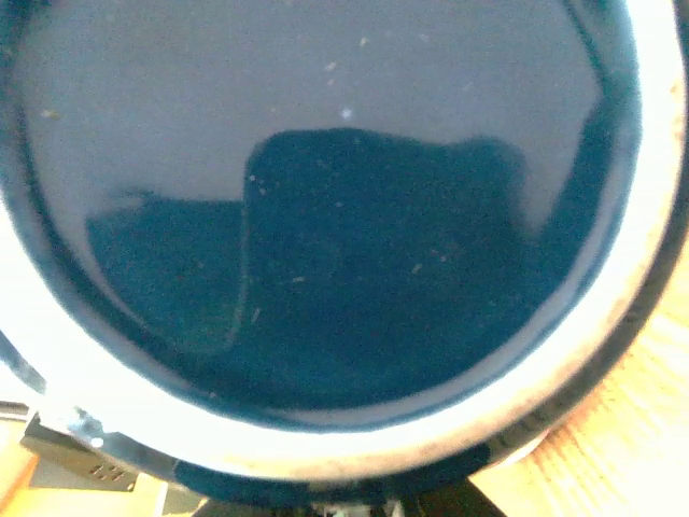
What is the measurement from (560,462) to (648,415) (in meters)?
0.09

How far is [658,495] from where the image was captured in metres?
0.23

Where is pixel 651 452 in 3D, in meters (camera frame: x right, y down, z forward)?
(0.179, 0.112, 0.241)

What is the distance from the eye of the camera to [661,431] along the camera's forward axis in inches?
9.36

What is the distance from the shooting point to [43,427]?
0.40 metres

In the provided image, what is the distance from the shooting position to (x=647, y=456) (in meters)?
0.24

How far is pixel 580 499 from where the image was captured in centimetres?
28.5

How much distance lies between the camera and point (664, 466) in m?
0.23

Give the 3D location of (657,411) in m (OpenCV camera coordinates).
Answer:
(0.183, 0.089, 0.242)

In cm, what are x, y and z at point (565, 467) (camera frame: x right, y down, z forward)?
(16.3, 15.2, 30.2)

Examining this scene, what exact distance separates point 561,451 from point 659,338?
0.380 feet

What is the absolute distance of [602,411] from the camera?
279 mm

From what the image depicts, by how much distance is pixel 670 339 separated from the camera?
24.1 cm

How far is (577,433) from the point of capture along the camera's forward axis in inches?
11.67
